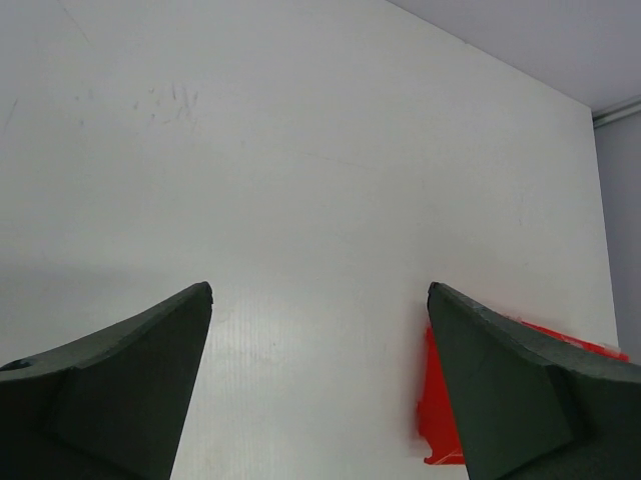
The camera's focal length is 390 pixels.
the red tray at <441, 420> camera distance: 44.1 centimetres.
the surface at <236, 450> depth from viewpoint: 35.8 centimetres.
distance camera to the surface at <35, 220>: 30.3 centimetres.
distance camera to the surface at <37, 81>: 31.7 centimetres.
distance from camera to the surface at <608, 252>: 81.3 centimetres.
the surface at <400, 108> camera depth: 53.0 centimetres.
